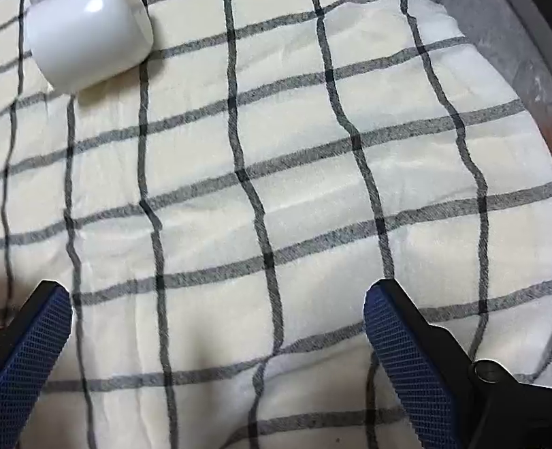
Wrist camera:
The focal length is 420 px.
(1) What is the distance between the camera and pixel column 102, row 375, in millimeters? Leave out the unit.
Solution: 216
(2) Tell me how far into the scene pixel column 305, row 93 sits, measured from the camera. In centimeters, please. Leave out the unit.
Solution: 23.6
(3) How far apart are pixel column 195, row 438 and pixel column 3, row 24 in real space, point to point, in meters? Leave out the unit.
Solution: 0.377
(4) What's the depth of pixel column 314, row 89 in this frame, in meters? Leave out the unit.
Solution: 0.236
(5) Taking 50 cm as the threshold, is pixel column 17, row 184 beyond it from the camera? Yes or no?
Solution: no
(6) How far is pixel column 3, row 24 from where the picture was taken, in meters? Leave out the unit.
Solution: 0.296
